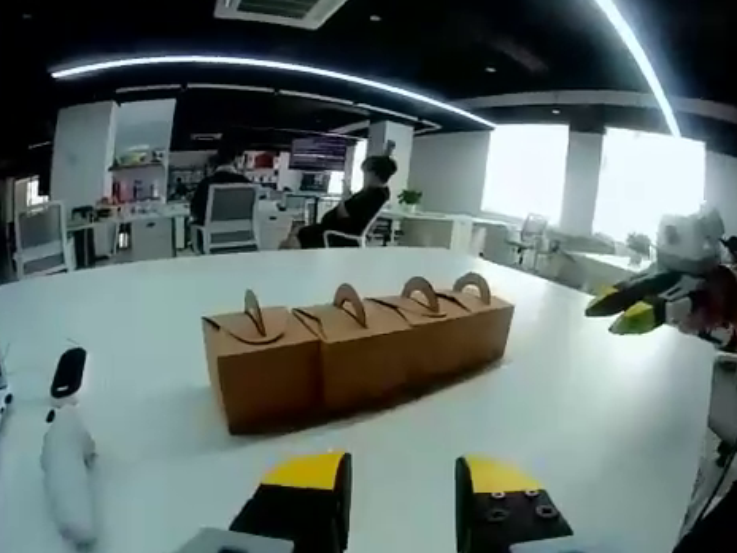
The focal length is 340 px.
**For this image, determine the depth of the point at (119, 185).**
around 283 centimeters

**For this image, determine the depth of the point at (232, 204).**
around 246 centimeters

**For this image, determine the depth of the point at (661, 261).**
around 28 centimeters

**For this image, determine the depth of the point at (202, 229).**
around 238 centimeters

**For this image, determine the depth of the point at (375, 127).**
around 587 centimeters

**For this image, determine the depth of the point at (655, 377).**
around 39 centimeters

